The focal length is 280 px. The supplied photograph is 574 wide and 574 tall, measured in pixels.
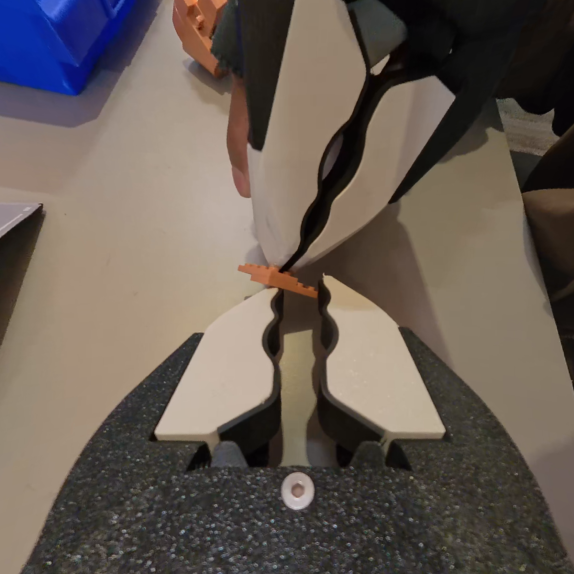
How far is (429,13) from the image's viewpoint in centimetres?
8.4

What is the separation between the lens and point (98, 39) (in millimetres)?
235

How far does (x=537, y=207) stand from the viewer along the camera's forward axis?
20.3 centimetres

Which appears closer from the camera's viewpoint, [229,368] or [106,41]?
[229,368]

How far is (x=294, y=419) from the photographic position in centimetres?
14.3

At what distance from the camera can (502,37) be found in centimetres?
9.1

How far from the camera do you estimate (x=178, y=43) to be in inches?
10.48

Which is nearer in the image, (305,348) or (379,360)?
(379,360)

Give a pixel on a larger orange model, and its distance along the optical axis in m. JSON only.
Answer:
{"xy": [199, 25], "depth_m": 0.217}

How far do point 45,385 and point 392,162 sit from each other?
19.1 cm

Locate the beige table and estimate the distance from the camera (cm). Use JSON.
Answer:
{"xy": [113, 293], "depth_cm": 16.6}

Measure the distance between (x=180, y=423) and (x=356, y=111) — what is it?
0.344 feet

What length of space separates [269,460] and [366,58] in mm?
166

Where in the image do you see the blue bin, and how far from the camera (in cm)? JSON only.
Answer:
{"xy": [42, 29], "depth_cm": 18.4}

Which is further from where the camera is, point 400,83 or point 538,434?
point 538,434

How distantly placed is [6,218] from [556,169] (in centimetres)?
37.4

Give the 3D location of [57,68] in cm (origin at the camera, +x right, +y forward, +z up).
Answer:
(-15.5, 20.7, 14.8)

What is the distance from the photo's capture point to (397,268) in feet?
0.61

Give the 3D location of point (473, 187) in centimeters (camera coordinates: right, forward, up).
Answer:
(15.3, 22.3, 8.1)

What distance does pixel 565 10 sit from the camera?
19.3 centimetres
